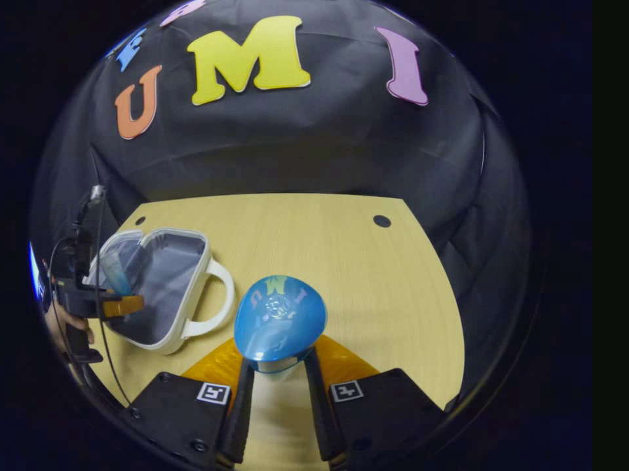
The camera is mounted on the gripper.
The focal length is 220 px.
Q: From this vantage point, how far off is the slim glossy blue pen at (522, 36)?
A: I can't see the slim glossy blue pen here.
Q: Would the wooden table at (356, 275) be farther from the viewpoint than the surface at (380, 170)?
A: No.
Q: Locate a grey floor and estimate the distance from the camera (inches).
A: This image doesn't seem to have a grey floor in it.
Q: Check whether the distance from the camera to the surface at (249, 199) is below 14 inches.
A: No.
